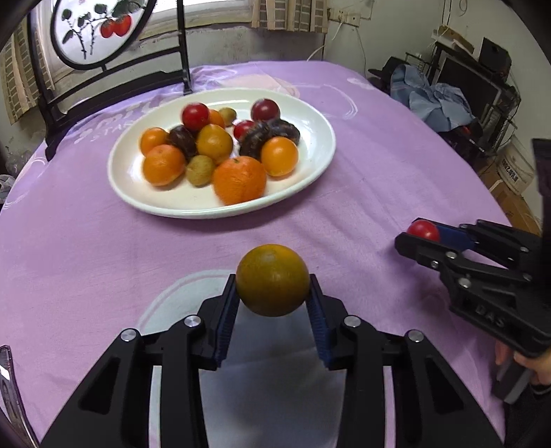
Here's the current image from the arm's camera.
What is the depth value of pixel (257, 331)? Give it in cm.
~13.1 centimetres.

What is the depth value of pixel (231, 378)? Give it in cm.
~11.0 centimetres.

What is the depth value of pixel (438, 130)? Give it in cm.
~67.3 centimetres.

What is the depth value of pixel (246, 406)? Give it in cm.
~9.9 centimetres.

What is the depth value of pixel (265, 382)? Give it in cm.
~11.1 centimetres.

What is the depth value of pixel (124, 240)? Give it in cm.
~16.1 centimetres.

